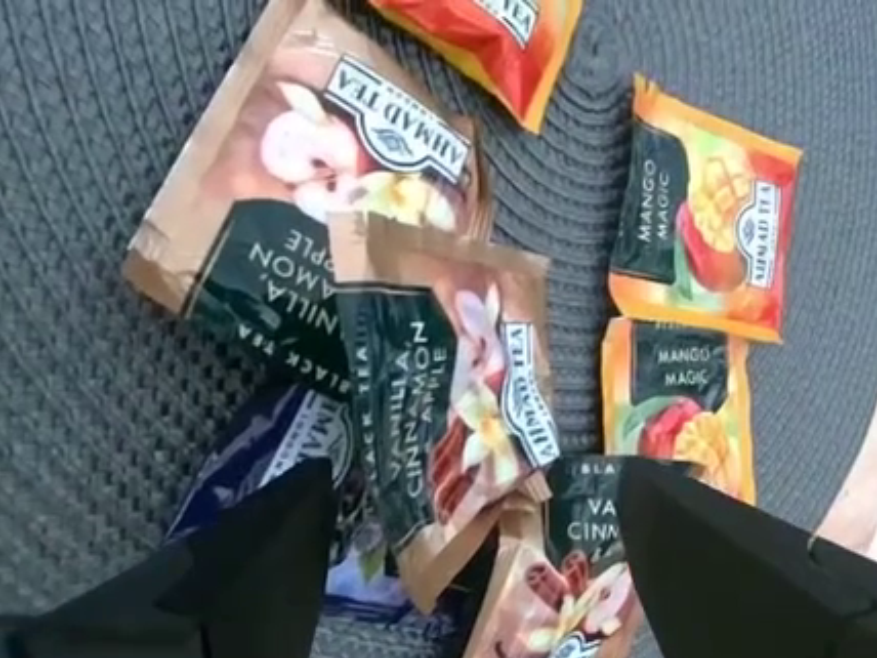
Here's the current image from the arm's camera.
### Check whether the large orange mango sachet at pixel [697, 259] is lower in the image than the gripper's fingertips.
no

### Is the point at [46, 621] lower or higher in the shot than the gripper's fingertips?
lower

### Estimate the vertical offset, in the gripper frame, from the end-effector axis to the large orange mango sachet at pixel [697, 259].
0.021 meters up

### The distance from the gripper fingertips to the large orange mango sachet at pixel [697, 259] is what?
~0.121 meters

